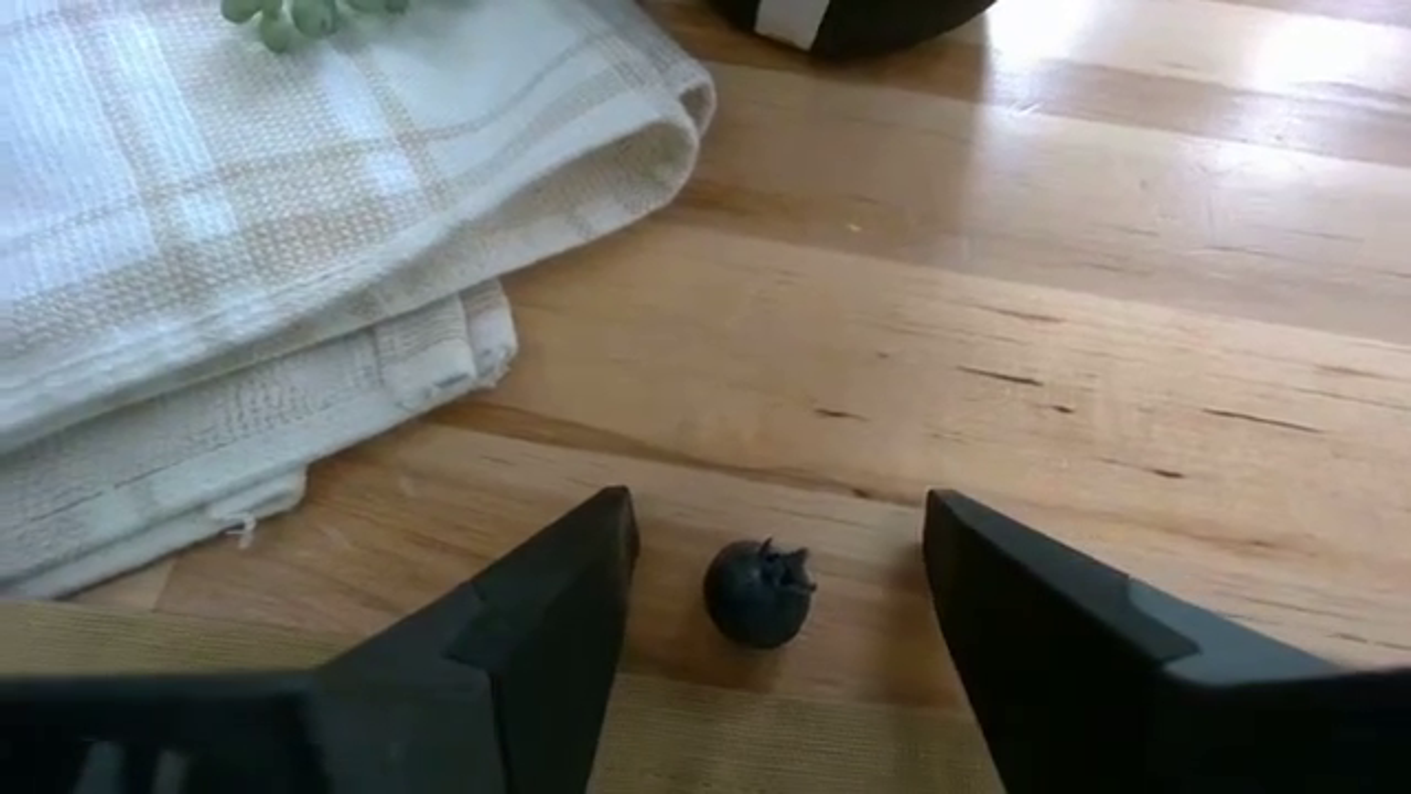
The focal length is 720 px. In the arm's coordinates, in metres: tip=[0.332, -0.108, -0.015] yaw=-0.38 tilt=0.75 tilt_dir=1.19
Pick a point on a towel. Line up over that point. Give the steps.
Towel: pixel (276, 208)
Spot straight below the gripper: (783, 524)
Error right in the image ≈ -0.076 m
Error up in the image ≈ 0.042 m
Image right, in the arm's axes = (cos(yaw), sin(yaw)) = (cos(-0.38), sin(-0.38)) = (0.929, -0.371)
Image up, in the arm's axes = (-sin(yaw), cos(yaw)) = (0.371, 0.929)
Move = error right × image right + error up × image up = -0.076 × (0.929, -0.371) + 0.042 × (0.371, 0.929) = (-0.055, 0.067) m
Goal = tip + move = (0.332, -0.108) + (-0.055, 0.067) = (0.277, -0.041) m
Distance to move = √((-0.055)² + 0.067²) = 0.087 m
Already lined up (within 0.02 m)? 0.087 ≥ 0.02, so no
